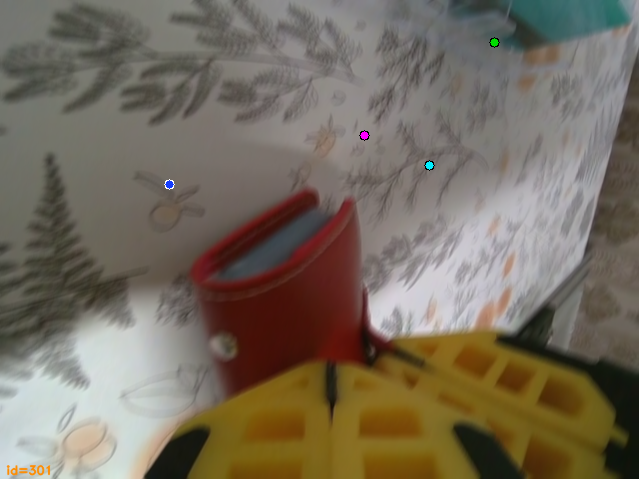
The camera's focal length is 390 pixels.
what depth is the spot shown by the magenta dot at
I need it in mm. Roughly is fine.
Estimated at 159 mm.

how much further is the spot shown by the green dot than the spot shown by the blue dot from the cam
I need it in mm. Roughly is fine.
Roughly 107 mm farther from the camera.

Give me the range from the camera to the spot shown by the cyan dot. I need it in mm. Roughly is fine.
200 mm.

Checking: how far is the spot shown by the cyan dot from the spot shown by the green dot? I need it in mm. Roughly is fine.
The distance is about 83 mm.

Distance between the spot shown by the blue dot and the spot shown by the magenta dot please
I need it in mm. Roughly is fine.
Straight line: 84 mm.

